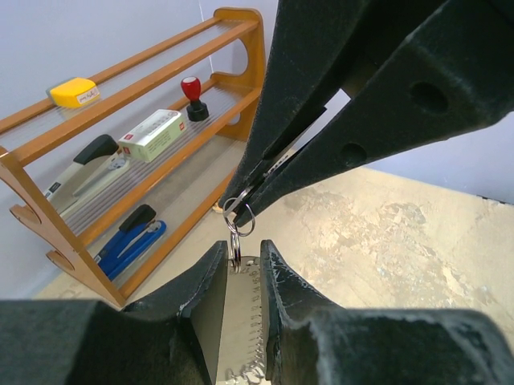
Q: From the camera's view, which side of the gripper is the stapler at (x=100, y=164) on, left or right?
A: Left.
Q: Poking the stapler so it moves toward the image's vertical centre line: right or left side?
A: Left.
